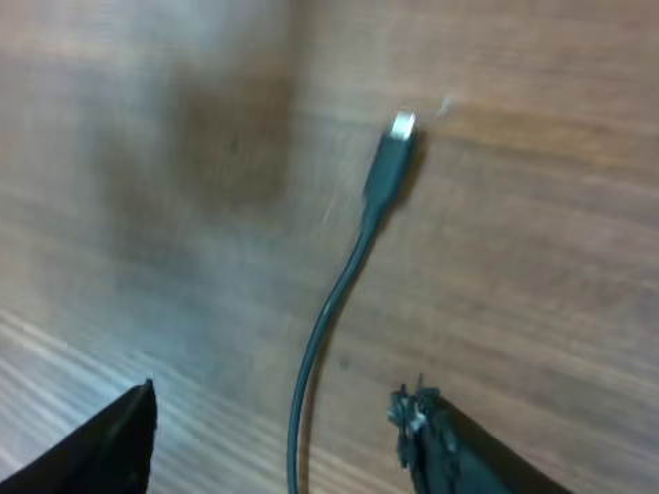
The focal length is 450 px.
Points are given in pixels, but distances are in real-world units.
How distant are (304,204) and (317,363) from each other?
6.2 cm

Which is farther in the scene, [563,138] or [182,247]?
[182,247]

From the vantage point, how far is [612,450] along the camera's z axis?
147 millimetres

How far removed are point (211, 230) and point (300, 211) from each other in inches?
1.62

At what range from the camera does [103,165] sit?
0.20 metres

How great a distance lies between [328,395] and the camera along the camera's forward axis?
0.17m

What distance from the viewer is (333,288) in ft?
0.56

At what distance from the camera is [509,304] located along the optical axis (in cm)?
15.4

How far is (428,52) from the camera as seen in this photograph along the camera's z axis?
15.9 centimetres

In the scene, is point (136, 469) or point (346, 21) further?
point (346, 21)

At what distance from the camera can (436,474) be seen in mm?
83

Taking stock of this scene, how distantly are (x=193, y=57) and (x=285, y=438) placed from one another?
164mm

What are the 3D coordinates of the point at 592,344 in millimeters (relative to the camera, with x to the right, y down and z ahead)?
(81, 30, 147)

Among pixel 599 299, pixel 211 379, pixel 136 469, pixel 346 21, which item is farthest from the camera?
pixel 211 379

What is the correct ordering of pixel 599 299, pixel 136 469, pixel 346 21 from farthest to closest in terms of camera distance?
pixel 346 21 > pixel 599 299 > pixel 136 469

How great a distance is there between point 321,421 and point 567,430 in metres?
0.08

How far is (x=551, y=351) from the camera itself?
0.494 feet

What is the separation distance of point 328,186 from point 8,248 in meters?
0.18

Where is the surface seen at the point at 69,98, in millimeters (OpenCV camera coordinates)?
(-129, -74, 207)

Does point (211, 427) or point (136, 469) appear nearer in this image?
point (136, 469)

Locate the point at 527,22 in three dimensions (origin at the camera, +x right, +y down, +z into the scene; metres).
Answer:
(0.064, -0.073, 0.150)

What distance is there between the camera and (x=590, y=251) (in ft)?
0.48

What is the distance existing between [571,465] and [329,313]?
0.300 ft
